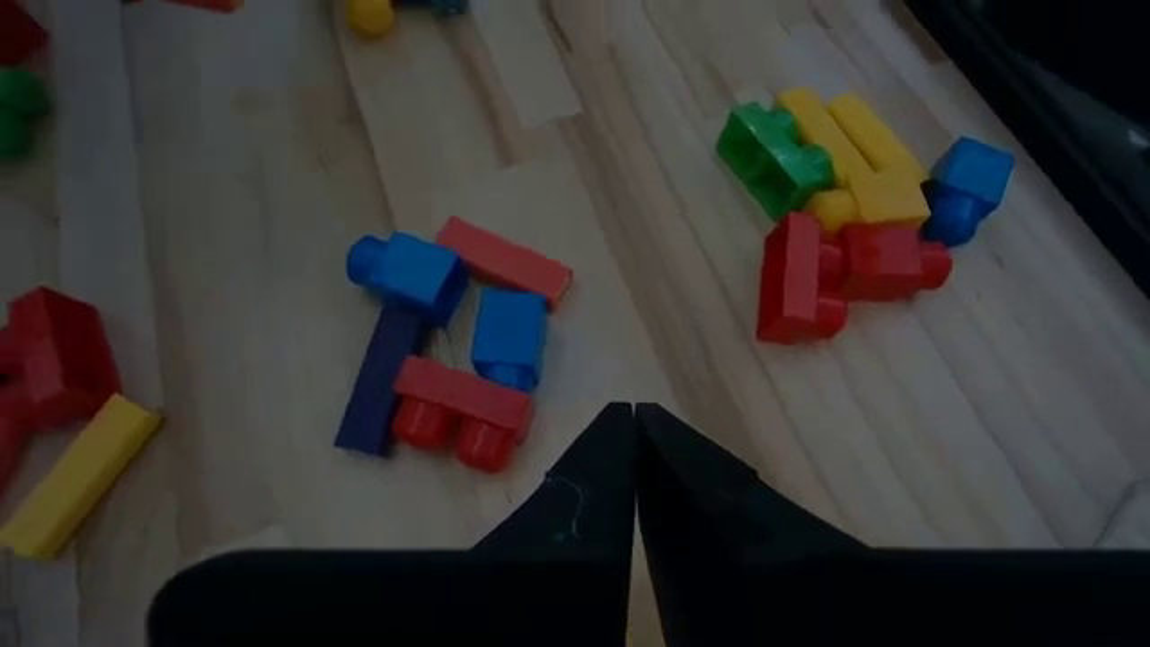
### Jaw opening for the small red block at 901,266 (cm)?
approximately 4.1 cm

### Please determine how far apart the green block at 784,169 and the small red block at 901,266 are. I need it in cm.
approximately 8.0 cm

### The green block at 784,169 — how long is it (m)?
approximately 0.067 m

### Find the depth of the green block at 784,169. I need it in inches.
approximately 12.7 in

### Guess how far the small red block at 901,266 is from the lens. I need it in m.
approximately 0.302 m

